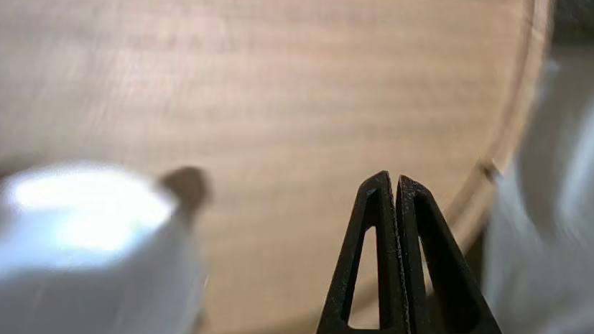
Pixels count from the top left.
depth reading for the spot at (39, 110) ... 186 mm
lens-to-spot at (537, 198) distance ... 617 mm
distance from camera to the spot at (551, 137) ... 587 mm
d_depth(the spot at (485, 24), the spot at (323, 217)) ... 39 mm
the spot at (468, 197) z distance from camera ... 299 mm
